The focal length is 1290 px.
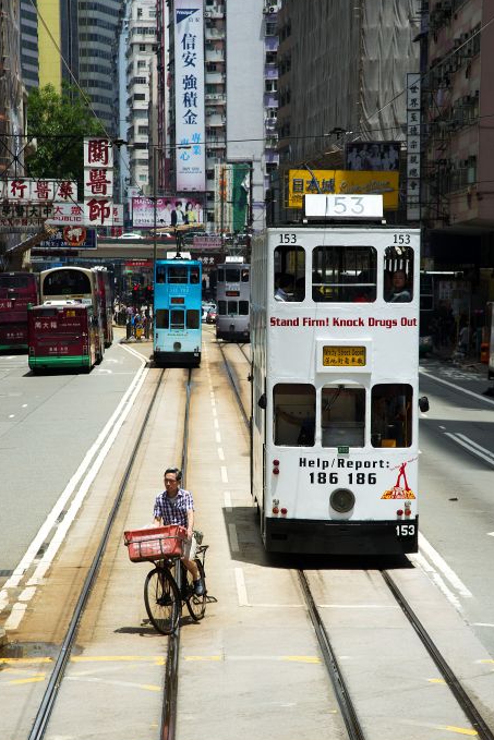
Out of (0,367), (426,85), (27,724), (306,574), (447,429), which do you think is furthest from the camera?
(426,85)

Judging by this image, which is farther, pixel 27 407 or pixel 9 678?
pixel 27 407

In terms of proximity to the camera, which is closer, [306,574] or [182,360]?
[306,574]

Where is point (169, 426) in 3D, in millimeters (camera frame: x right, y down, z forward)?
(-2186, 1602, 36434)

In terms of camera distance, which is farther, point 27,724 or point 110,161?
point 110,161

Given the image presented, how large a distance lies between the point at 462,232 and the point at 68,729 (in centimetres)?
6827

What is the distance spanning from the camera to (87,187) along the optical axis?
50.5 m

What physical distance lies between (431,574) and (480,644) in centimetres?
382

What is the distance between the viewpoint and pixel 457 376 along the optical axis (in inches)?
2236

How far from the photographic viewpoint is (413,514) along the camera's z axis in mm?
18010

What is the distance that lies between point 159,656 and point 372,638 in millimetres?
2493

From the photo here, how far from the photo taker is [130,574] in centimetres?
1812

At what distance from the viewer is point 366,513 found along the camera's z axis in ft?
58.9

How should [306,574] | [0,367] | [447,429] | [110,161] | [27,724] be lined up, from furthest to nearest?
[0,367], [110,161], [447,429], [306,574], [27,724]

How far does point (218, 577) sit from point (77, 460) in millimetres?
12241

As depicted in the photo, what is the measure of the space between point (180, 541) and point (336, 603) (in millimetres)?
2805

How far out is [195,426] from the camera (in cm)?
3646

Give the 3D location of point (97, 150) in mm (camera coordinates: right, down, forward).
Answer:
(-5604, -8222, 48545)

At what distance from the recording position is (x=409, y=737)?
11.1 meters

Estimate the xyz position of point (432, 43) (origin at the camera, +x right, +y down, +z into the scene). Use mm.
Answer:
(10903, -19237, 76053)

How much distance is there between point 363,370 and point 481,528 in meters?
5.33

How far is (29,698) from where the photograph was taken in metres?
12.3

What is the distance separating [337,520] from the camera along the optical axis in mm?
17968
